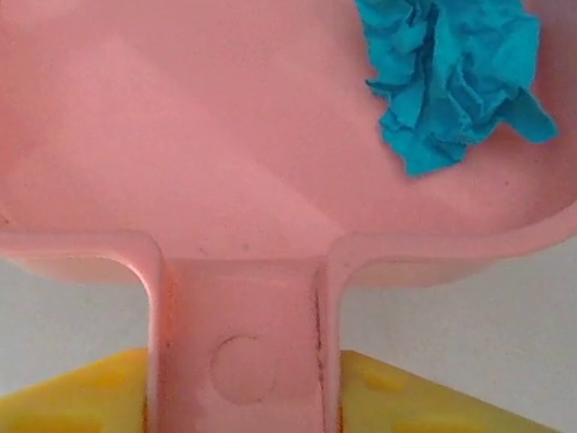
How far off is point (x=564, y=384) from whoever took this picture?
22.2 cm
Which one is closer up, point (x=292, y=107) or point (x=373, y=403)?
point (x=373, y=403)
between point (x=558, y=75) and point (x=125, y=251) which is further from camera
point (x=558, y=75)
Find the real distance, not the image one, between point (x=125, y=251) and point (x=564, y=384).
19.3 cm
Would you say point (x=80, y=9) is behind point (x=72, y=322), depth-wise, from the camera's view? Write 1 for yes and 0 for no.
0
